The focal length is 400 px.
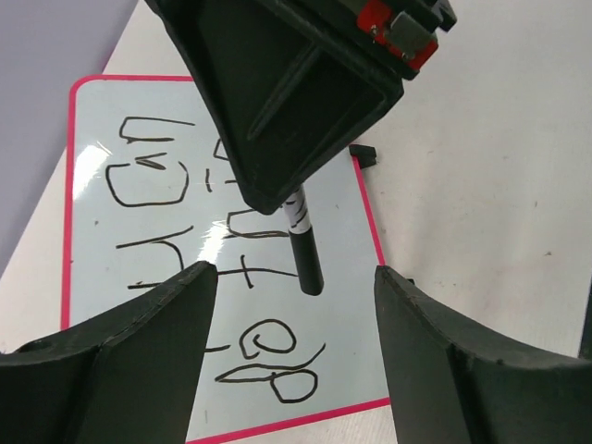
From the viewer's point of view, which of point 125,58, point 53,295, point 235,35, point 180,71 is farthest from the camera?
point 125,58

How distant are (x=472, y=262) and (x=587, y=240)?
0.10 meters

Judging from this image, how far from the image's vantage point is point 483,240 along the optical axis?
0.39 meters

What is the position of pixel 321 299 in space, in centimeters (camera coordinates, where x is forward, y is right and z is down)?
(35.7, 2.3, 6.9)

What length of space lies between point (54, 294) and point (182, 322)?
1.706ft

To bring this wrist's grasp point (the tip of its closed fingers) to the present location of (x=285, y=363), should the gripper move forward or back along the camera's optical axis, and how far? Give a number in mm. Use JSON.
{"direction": "forward", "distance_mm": 179}

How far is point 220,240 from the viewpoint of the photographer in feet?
1.18

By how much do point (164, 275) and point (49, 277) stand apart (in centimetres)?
31.3

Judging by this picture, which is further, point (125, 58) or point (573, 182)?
point (125, 58)

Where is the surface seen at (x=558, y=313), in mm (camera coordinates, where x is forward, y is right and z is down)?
(350, 236, 82)

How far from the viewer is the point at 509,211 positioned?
1.283 feet

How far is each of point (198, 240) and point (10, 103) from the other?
40.4 centimetres

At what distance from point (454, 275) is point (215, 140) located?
0.889 ft

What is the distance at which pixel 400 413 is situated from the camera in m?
0.10

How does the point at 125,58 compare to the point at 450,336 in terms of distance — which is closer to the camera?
the point at 450,336

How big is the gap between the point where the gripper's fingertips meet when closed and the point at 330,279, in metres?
0.22

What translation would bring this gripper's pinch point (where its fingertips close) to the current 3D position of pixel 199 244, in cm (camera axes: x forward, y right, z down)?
(20.5, -8.3, 0.1)

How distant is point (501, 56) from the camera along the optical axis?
445 millimetres

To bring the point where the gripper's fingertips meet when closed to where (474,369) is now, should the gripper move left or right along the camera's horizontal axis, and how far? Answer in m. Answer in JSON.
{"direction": "right", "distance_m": 0.028}

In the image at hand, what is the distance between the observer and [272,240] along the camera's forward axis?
0.37 metres

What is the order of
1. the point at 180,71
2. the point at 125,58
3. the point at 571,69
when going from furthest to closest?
the point at 125,58, the point at 180,71, the point at 571,69

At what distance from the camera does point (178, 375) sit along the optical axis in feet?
0.36

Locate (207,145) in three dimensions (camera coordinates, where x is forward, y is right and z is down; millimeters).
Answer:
(397, -87, -75)

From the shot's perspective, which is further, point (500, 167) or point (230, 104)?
point (500, 167)

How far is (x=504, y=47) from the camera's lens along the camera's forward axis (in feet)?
1.47

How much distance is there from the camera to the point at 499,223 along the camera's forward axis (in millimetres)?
390
